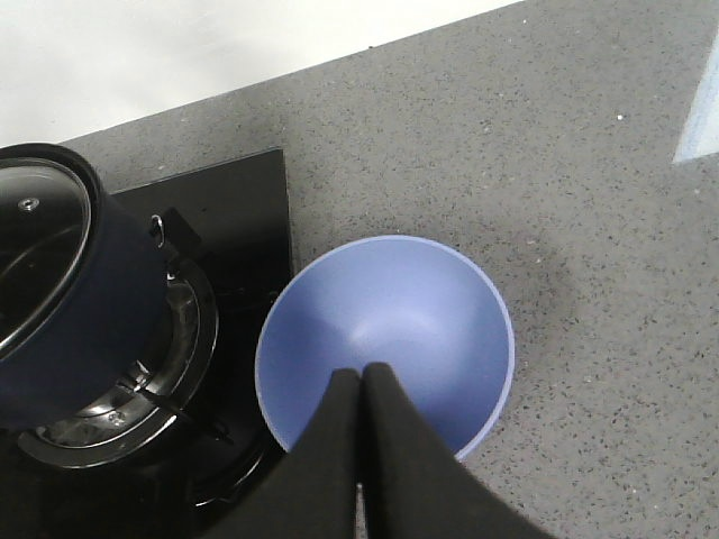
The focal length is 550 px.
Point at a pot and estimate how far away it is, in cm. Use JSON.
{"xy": [83, 274], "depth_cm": 29.6}
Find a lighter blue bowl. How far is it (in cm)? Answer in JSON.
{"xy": [402, 302], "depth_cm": 38.3}
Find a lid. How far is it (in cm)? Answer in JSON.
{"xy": [43, 195], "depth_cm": 33.5}
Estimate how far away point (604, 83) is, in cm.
46.5
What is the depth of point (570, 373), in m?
0.351
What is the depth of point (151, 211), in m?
0.510
